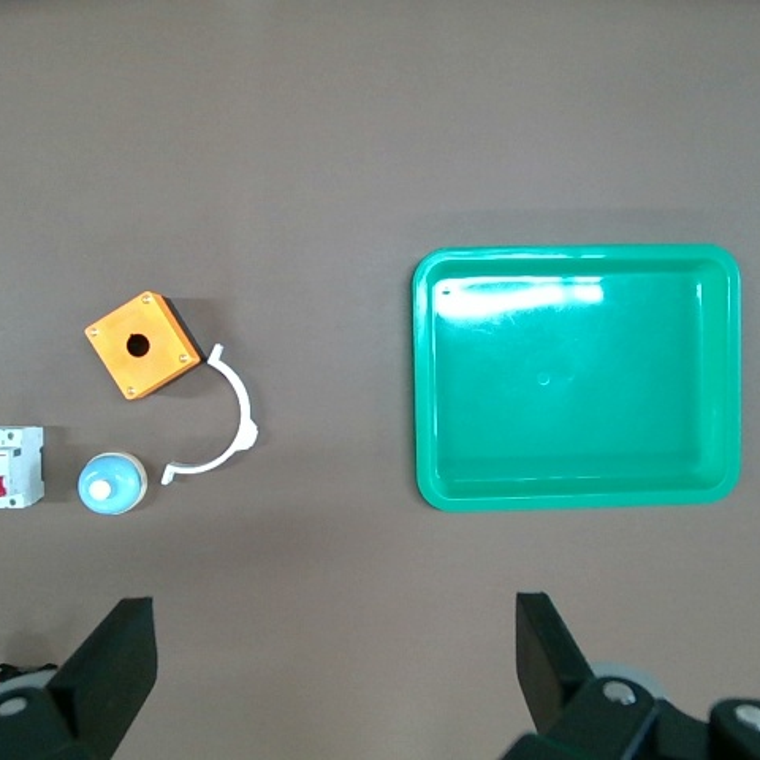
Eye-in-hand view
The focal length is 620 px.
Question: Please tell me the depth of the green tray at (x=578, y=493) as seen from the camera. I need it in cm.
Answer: 62.1 centimetres from the camera.

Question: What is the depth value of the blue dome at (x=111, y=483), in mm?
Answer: Roughly 596 millimetres from the viewpoint.

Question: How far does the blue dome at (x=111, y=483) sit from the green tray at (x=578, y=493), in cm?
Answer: Around 46.5 centimetres, point to point.

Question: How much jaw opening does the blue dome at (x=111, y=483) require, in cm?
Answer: Looks like 6.3 centimetres.

